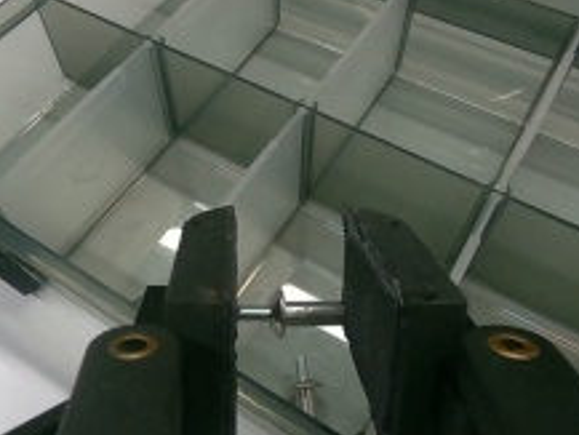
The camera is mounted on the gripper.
(1) Is the grey compartment box at pixel (78,188) nearer to the point the photo was taken from than the spot at pixel (473,196)?
A) Yes B) No
Solution: B) No
(2) Has the little metal rivet at pixel (292,310) got more than 0.22 m of space between it and the camera?
A) Yes B) No
Solution: B) No
(3) Tell me: the spot at pixel (201,49) or the spot at pixel (478,428), which is nearer the camera?
A) the spot at pixel (201,49) B) the spot at pixel (478,428)
Solution: B) the spot at pixel (478,428)
(4) What's the z-distance of the spot at pixel (500,198) from the camera?
A) 0.280 m B) 0.128 m
Solution: B) 0.128 m
(5) depth from camera for the spot at pixel (476,278)
A) 0.158 m B) 0.284 m
Solution: A) 0.158 m
(6) I want to know how far the spot at pixel (52,17) is from the camera.
A) 0.075 m B) 0.050 m C) 0.171 m D) 0.113 m
Solution: C) 0.171 m
(7) Next, the distance between the little metal rivet at pixel (292,310) and the grey compartment box at pixel (78,188).
A) 0.083 m B) 0.052 m
Solution: A) 0.083 m
